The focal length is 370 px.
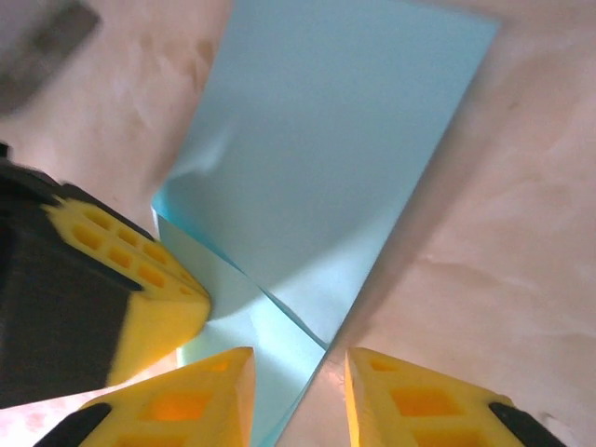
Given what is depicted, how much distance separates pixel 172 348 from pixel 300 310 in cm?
4.9

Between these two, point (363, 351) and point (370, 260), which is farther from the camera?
point (370, 260)

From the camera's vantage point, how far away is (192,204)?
15.2 cm

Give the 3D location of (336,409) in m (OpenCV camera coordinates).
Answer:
(0.013, 0.060, 0.121)

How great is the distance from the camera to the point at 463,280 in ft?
0.34

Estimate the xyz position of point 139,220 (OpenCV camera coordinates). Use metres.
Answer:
(-0.072, -0.003, 0.166)

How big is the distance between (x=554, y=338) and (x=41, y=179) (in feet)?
0.55

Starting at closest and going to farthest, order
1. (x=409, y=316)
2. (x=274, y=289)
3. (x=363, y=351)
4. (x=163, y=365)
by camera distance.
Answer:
(x=363, y=351), (x=409, y=316), (x=274, y=289), (x=163, y=365)

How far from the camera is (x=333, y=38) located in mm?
125

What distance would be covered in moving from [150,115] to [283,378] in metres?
0.13

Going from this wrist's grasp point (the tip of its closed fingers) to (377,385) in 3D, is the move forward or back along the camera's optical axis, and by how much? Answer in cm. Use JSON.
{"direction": "back", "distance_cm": 2.3}

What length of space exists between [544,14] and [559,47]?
1.0 centimetres

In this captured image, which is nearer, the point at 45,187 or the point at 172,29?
the point at 45,187

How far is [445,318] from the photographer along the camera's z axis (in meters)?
0.11

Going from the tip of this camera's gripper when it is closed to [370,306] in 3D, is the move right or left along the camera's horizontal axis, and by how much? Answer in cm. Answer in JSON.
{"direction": "right", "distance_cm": 2.2}

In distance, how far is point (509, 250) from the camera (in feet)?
0.33

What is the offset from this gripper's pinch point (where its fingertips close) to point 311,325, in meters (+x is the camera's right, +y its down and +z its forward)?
(0.004, -0.002, 0.032)

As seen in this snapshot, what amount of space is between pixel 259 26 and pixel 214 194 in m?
0.07

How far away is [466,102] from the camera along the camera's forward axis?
0.347ft

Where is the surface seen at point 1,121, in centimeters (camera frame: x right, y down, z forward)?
(-18.5, -6.6, 22.6)

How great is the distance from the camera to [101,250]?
0.376 ft

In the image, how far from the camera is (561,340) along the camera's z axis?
0.307ft

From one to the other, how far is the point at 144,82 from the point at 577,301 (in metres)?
0.18

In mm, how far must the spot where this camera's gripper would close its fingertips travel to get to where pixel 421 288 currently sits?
43

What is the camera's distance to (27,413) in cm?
20.2

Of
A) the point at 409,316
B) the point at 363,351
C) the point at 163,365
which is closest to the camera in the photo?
the point at 363,351
